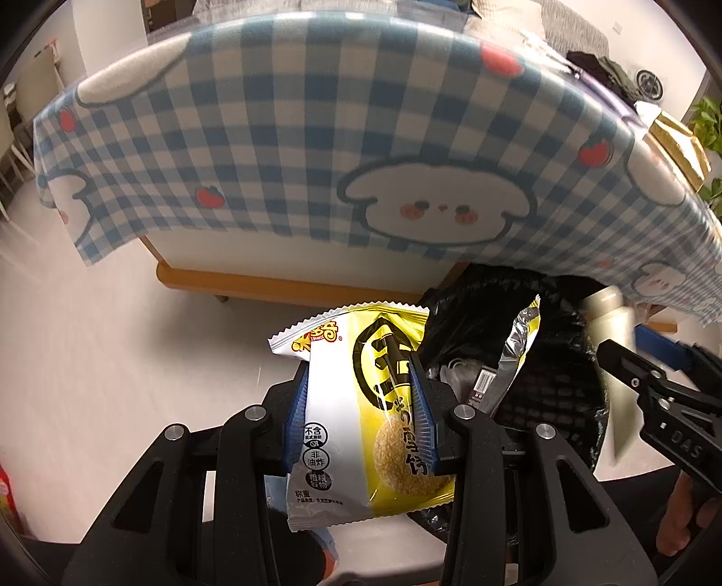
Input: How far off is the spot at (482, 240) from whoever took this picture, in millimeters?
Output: 191 mm
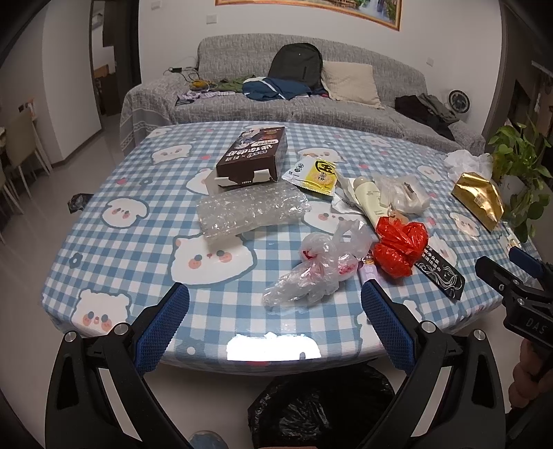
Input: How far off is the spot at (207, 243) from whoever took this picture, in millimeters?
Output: 260 mm
